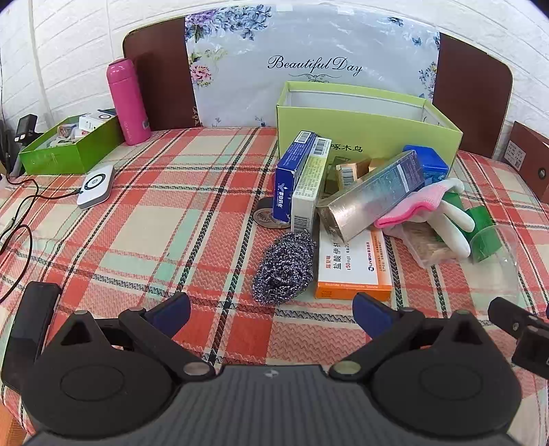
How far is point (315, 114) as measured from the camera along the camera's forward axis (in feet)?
0.991

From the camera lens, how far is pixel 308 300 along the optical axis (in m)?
0.212

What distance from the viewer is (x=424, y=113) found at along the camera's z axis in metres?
0.383

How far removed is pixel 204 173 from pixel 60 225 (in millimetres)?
242

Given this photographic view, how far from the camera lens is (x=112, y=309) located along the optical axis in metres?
0.203

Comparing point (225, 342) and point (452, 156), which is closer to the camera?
point (225, 342)

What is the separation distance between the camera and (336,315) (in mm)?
199

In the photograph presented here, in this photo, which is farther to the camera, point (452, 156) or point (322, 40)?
point (322, 40)

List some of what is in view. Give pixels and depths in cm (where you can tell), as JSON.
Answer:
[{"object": "clear plastic cup", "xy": [497, 257]}, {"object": "open light green box", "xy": [367, 137], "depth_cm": 31.3}, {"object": "pink bottle", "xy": [129, 101], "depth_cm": 41.1}, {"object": "blue box", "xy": [291, 175], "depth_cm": 20.7}, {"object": "silver box", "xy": [371, 195], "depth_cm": 22.1}, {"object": "flowered board", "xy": [308, 61], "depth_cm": 37.7}]

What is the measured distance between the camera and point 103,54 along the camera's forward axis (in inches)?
15.45

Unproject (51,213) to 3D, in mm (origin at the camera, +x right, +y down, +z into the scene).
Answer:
(-367, -32, 308)

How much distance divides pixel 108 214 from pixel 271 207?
0.742 ft

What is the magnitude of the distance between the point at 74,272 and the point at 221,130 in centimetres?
36.8

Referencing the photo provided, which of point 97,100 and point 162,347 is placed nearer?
point 162,347

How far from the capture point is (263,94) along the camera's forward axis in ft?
1.436

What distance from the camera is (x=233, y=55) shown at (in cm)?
38.3

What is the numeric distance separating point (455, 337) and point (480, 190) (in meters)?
0.397

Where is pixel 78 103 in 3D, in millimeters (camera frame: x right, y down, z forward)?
(-528, -356, 483)
